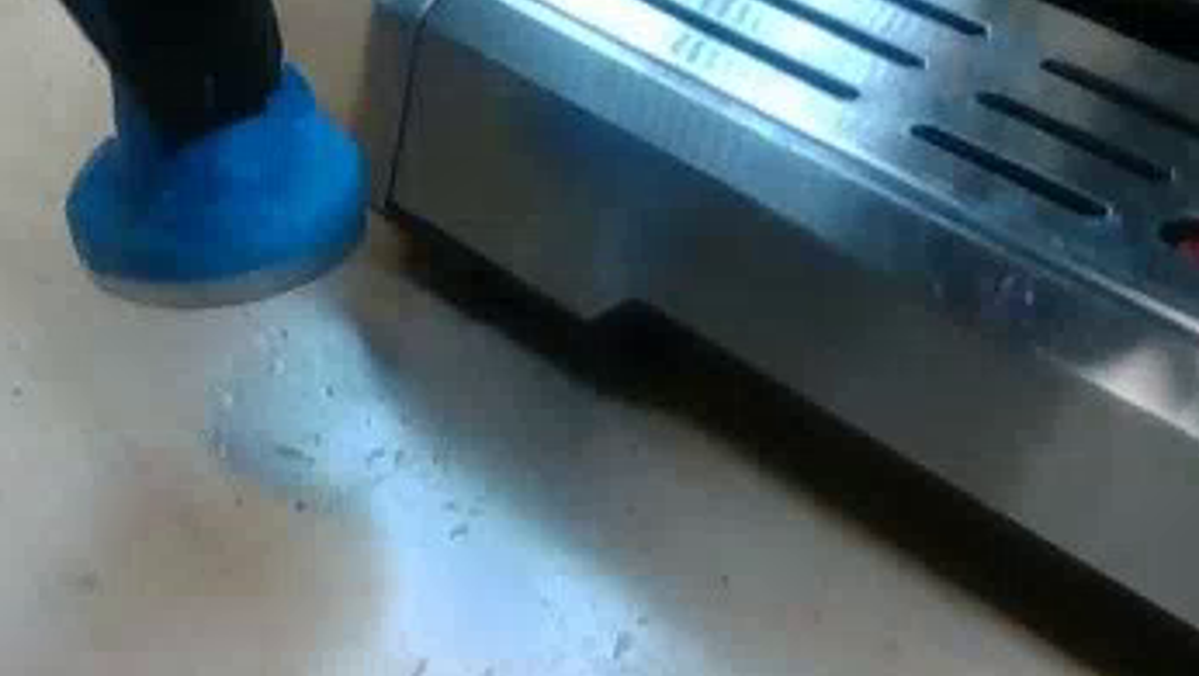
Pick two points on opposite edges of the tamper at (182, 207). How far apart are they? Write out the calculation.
Physical span ≈ 4.9 cm
Endpoints: (70, 239), (360, 157)
Span in pixels = √((360 − 70)² + (239 − 157)²) = 301 px
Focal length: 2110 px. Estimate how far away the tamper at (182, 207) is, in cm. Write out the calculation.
Distance = focal length × physical span ÷ span in pixels = 2110 × 4.9 ÷ 301 = 34.3 cm
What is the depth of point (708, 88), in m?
0.353
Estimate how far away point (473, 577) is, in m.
0.350
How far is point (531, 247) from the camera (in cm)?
38.0
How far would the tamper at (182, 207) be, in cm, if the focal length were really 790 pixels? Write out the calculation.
Distance = focal length × physical span ÷ span in pixels = 790 × 4.9 ÷ 301 = 12.9 cm
